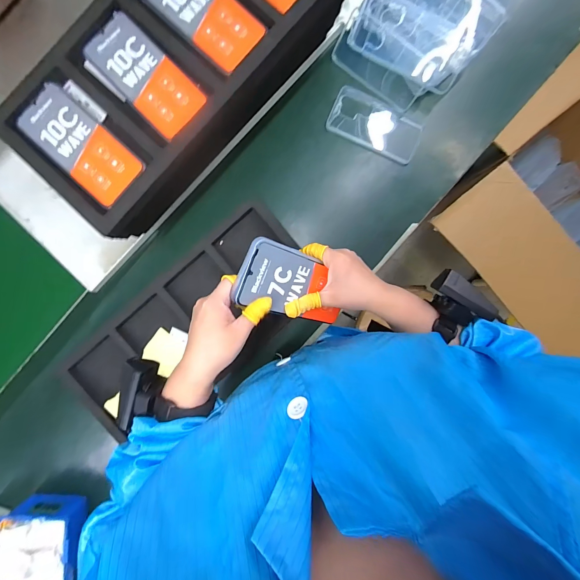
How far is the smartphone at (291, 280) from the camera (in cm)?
35.0
